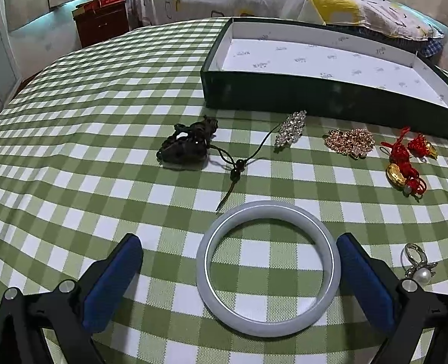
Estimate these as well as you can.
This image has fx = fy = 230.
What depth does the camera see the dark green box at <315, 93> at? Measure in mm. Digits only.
158
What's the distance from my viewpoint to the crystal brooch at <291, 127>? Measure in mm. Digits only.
159
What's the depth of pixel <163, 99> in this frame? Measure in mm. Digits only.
202
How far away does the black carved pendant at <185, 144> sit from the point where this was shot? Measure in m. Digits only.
0.144
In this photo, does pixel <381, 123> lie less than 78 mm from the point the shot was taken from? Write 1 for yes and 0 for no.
0
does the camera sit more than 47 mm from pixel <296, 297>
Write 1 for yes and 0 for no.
1
